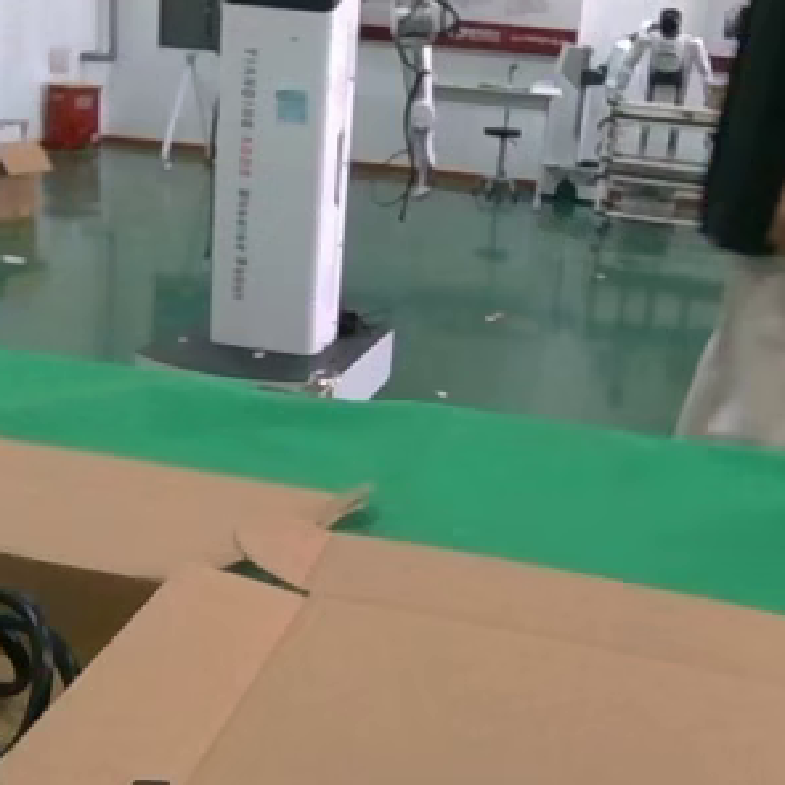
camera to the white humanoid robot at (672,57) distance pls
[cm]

about 603.9 centimetres

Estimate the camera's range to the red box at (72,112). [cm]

about 682.1 centimetres

